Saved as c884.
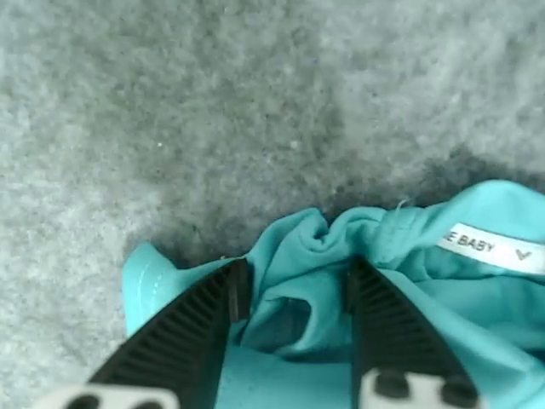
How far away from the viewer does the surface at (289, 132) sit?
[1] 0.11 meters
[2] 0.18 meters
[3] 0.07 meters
[1] 0.11 meters
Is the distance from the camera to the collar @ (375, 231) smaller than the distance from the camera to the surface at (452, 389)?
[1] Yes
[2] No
[2] No
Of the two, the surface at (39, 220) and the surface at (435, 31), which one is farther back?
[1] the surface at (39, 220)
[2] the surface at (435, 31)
[1] the surface at (39, 220)
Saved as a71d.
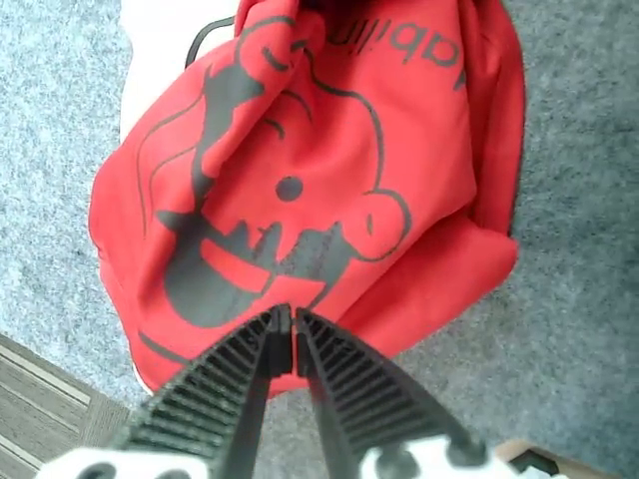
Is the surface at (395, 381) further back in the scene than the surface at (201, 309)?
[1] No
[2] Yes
[1] No
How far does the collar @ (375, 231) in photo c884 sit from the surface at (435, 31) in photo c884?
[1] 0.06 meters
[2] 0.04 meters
[1] 0.06 meters
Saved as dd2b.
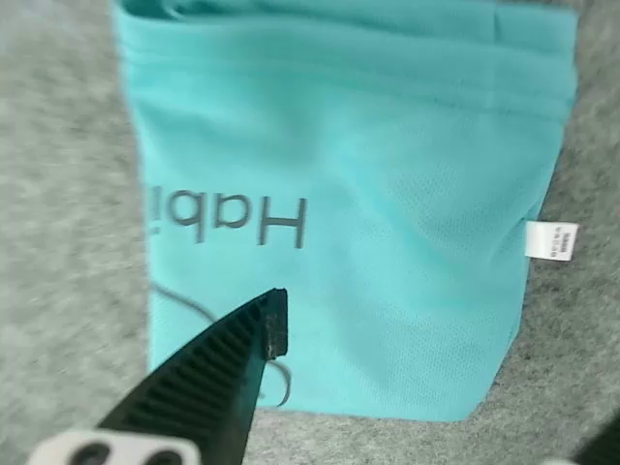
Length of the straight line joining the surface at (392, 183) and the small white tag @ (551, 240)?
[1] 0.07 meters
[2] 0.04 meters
[1] 0.07 meters
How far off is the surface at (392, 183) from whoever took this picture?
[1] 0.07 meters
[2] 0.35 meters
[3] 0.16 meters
[3] 0.16 meters
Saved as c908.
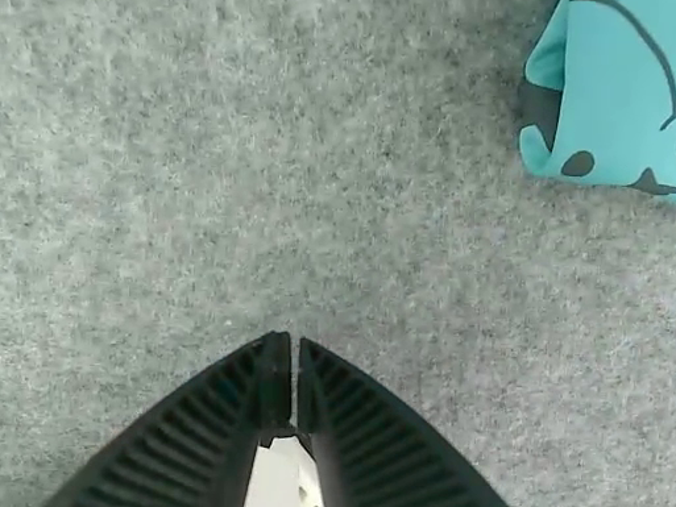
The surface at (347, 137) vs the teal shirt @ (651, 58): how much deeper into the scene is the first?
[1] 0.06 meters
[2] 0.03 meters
[2] 0.03 meters
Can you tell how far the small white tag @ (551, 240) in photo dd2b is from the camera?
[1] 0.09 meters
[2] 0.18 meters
[2] 0.18 meters
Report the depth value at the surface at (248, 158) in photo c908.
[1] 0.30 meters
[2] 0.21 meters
[2] 0.21 meters
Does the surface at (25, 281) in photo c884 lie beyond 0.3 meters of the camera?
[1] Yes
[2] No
[2] No
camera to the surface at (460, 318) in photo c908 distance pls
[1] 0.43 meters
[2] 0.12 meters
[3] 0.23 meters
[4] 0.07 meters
[3] 0.23 meters
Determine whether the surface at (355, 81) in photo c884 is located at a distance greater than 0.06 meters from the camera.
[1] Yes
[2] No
[1] Yes
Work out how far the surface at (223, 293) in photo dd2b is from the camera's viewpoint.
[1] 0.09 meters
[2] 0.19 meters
[2] 0.19 meters
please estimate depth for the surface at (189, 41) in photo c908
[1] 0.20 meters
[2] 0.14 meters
[1] 0.20 meters
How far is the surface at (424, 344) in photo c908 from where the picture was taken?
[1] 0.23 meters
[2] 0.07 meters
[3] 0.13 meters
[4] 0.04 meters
[1] 0.23 meters
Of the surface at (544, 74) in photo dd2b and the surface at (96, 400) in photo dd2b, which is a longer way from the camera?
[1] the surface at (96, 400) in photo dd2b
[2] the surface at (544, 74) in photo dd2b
[1] the surface at (96, 400) in photo dd2b
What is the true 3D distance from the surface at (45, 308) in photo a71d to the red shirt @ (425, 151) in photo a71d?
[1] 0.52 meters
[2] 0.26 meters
[2] 0.26 meters
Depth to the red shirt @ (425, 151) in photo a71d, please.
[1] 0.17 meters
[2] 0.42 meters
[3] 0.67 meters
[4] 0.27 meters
[1] 0.17 meters
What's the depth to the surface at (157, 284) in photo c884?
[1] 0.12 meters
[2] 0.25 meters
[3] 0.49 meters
[1] 0.12 meters
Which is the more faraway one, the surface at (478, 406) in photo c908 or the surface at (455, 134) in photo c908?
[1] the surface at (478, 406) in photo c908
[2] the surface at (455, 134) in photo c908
[1] the surface at (478, 406) in photo c908
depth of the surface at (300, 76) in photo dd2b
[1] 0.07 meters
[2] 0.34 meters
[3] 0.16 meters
[3] 0.16 meters
